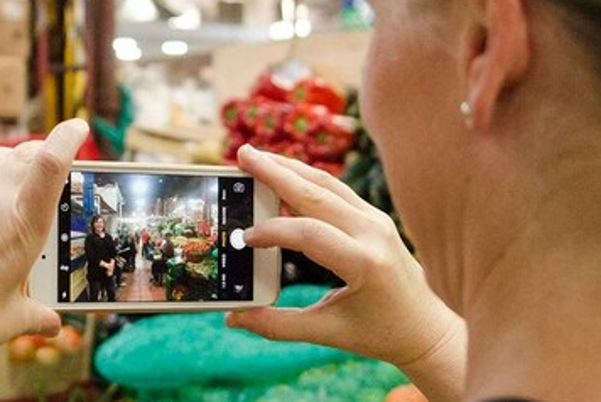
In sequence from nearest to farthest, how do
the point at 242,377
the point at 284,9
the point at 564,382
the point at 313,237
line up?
the point at 564,382 → the point at 313,237 → the point at 242,377 → the point at 284,9

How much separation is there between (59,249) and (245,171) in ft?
0.57

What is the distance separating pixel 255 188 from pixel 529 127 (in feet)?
1.75

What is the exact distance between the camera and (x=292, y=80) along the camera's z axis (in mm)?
3822

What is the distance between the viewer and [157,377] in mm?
3194

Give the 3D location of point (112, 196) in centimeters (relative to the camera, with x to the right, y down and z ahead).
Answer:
(-17, 0, 129)

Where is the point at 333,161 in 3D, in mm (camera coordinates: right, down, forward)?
(79, -97, 3560)

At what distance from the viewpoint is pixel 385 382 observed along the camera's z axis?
3188 mm

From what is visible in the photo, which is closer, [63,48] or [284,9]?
[63,48]

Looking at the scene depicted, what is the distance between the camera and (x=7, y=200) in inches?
37.6

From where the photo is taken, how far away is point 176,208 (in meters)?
1.32

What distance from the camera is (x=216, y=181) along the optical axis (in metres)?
1.32

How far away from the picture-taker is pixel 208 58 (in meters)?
14.2

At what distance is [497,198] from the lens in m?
0.80

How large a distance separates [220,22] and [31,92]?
40.2 feet

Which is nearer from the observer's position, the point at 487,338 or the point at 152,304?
the point at 487,338

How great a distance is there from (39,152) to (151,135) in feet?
11.0

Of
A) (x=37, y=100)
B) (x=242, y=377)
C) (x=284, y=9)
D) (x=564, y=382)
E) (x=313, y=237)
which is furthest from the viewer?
(x=284, y=9)

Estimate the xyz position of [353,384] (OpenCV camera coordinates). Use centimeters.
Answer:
(11, 40, 316)

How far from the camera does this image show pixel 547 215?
2.57 ft

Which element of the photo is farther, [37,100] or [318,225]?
[37,100]

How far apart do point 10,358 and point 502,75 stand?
3.41 m

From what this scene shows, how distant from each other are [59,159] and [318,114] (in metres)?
2.65
